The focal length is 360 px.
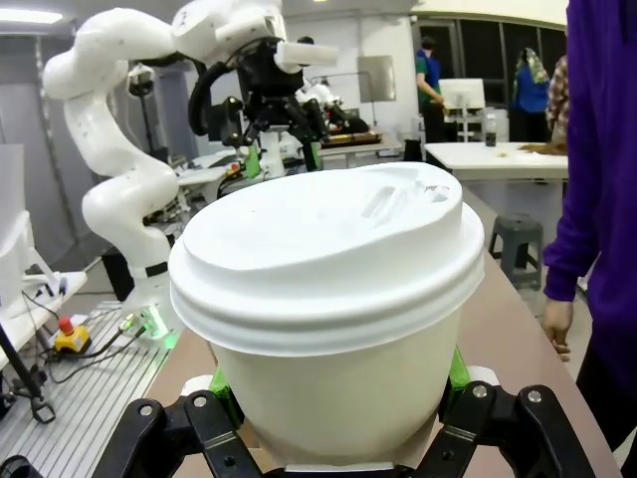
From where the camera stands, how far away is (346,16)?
5271 mm

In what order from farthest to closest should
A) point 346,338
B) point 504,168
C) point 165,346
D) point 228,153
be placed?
point 228,153, point 504,168, point 165,346, point 346,338

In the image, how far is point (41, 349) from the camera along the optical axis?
73.4 cm

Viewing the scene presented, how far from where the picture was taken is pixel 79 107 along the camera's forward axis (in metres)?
0.65

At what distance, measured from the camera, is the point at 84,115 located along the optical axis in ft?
2.15

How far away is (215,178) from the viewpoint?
220.3 cm

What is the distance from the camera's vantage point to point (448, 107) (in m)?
4.36

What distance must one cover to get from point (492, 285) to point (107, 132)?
84.8 cm

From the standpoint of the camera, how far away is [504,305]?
54.9cm

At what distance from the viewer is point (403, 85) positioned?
566.6cm

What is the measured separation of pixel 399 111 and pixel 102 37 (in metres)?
5.93

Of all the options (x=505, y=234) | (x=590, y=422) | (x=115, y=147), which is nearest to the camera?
(x=590, y=422)

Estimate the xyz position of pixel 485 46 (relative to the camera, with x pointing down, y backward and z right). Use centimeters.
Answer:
(-354.7, -525.6, 294.7)

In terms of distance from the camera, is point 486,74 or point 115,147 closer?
point 115,147

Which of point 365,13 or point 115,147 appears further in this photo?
point 365,13

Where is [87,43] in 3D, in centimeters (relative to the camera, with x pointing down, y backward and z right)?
(-41.0, -53.9, -46.7)

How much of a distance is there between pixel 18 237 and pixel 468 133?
5079mm

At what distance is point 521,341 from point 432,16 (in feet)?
21.07

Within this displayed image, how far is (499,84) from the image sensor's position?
5.49 meters

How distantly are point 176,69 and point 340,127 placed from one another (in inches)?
172.15

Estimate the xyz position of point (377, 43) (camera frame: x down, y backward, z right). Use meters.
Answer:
(-3.445, -5.428, 1.000)

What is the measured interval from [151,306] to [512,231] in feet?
6.46
